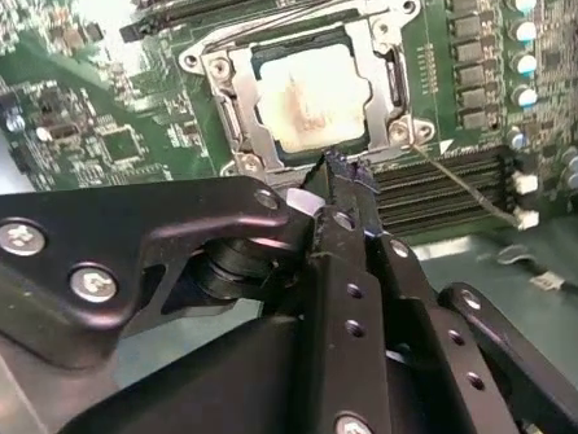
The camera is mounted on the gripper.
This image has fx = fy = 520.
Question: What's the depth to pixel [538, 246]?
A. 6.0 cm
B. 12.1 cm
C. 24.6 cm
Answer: C.

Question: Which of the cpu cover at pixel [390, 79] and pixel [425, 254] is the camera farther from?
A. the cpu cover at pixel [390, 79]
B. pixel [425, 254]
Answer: B.

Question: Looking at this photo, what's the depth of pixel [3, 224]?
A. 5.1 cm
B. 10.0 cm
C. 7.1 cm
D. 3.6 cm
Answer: C.

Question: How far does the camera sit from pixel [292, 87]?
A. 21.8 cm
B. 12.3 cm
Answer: A.

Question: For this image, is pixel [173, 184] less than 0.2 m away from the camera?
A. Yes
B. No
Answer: A.

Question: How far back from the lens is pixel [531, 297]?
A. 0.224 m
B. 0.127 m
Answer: A.

